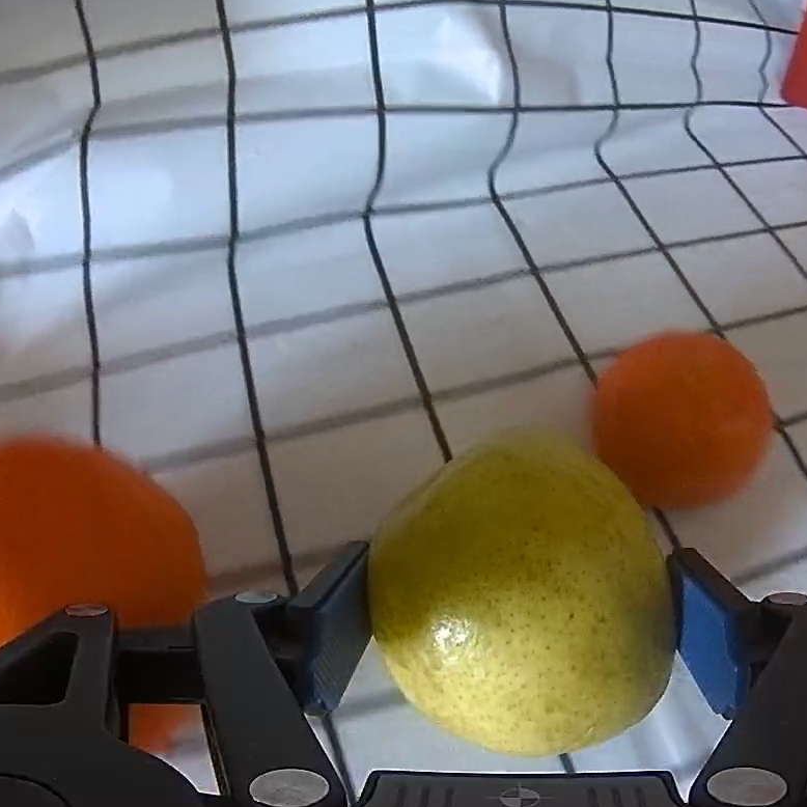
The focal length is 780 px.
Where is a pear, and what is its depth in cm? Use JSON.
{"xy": [521, 594], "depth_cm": 11.5}
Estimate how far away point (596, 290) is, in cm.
24.9
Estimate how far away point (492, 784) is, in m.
0.061
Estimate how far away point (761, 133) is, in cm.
32.1
